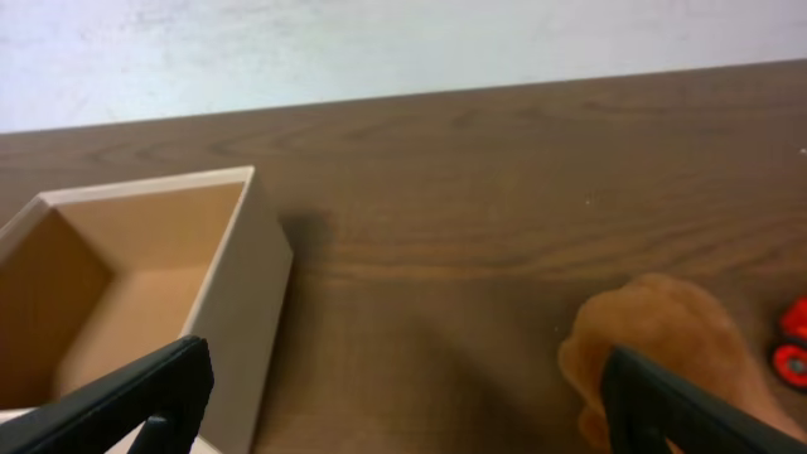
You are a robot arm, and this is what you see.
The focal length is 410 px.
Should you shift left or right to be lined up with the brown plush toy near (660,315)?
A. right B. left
A
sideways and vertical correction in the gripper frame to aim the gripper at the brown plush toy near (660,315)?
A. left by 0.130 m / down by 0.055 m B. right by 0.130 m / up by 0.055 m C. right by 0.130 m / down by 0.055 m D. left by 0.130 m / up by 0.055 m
C
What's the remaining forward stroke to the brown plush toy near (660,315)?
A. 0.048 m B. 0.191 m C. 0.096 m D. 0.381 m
C
